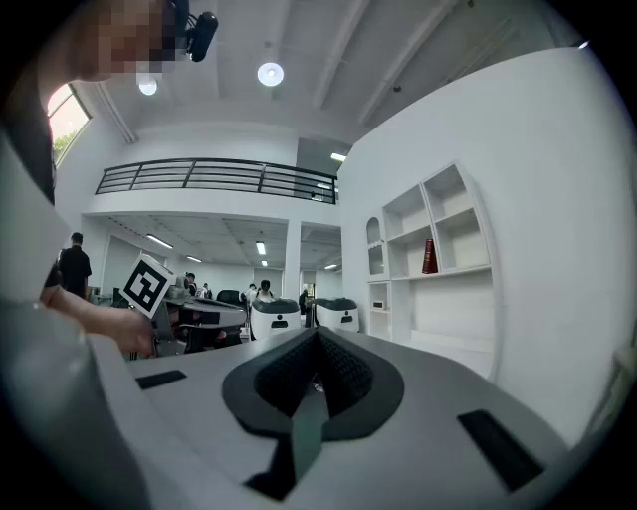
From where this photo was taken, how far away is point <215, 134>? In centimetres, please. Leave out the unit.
283.1
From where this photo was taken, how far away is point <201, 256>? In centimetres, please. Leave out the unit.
520.0
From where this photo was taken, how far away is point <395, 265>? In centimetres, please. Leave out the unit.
115.6
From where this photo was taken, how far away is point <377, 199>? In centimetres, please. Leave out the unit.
177.5
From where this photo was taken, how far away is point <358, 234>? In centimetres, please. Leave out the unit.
215.5
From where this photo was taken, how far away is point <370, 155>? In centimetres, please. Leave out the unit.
193.8
